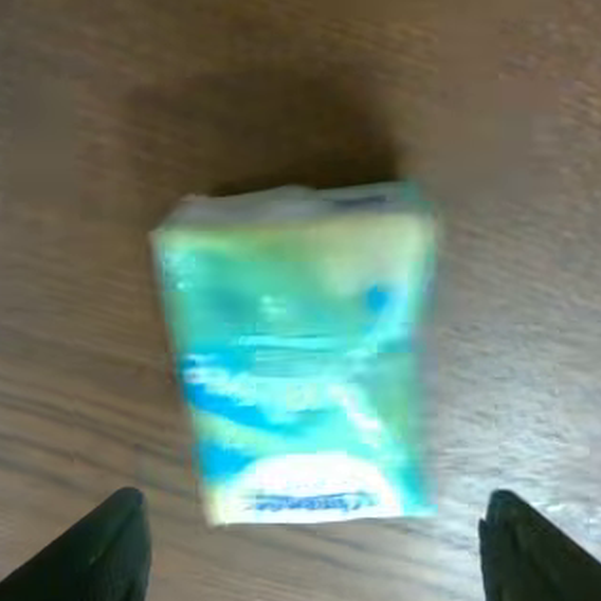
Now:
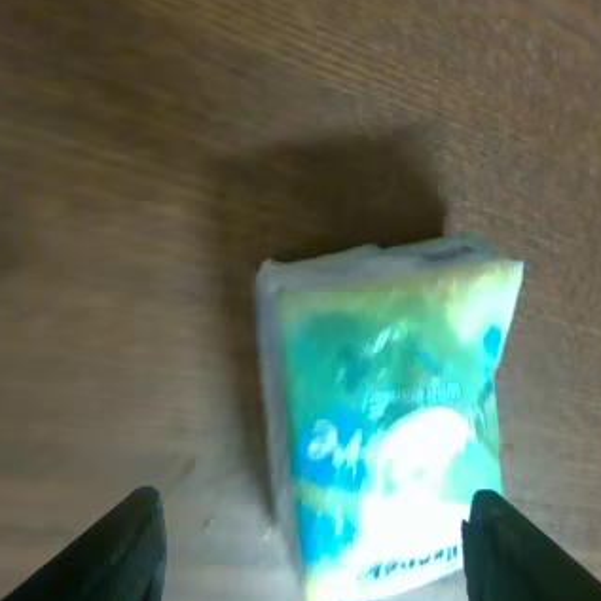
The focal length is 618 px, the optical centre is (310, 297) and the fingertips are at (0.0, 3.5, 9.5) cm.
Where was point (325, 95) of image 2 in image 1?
[247, 27]
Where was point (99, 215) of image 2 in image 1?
[47, 142]
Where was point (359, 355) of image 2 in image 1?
[242, 297]
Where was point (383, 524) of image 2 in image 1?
[275, 457]
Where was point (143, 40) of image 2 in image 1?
out of view
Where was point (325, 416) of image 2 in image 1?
[215, 350]
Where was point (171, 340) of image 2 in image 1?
[116, 256]
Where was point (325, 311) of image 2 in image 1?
[208, 252]
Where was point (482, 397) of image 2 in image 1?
[372, 351]
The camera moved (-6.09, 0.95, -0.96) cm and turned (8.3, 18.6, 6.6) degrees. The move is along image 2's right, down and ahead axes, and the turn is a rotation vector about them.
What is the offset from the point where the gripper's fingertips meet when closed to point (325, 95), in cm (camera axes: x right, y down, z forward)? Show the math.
In image 1: (247, 27)
Lens distortion: small
Without the rotation = (247, 27) rotated by (-8.3, -18.6, -6.6) degrees = (11, 129)
Shift in x = 11 - 325 = -314 px
Pixels from centre = 11 - 310 = -299 px
Depth = (focal length · move right - pixels from centre · move ahead) / shift = (618 · (-6.09) - (-299) · (-0.96)) / (-314) = (-3763.62 - 287.04) / (-314) = -4050.66 / (-314) = 12.9 cm
Right of the camera = (x - centre x) · depth / focal length = (325 - 310) · 12.9 / 618 = 0.3 cm
Down from the camera = (y - centre y) · depth / focal length = (95 - 297) · 12.9 / 618 = -4.2 cm
From the fingertips = (right, down, depth) - fingertips = (0.3, -4.2, 12.9) - (0.0, 3.5, 9.5) = (0.3, -7.7, 3.4) cm
Would closing now pinch that exact spot? no
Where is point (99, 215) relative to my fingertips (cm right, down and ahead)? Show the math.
In image 1: (47, 142)
Lens distortion: small
Without the rotation = (47, 142) rotated by (-8.3, -18.6, -6.6) degrees = (-244, 261)
Shift in x = -244 - 99 = -343 px
Pixels from centre = -244 - 310 = -554 px
Depth = (focal length · move right - pixels from centre · move ahead) / shift = (618 · (-6.09) - (-554) · (-0.96)) / (-343) = (-3763.62 - 531.84) / (-343) = -4295.46 / (-343) = 12.5 cm
Right of the camera = (x - centre x) · depth / focal length = (99 - 310) · 12.5 / 618 = -4.3 cm
Down from the camera = (y - centre y) · depth / focal length = (215 - 297) · 12.5 / 618 = -1.7 cm
From the fingertips = (right, down, depth) - fingertips = (-4.3, -1.7, 12.5) - (0.0, 3.5, 9.5) = (-4.3, -5.2, 3.0) cm
Would closing now pinch that exact spot? no
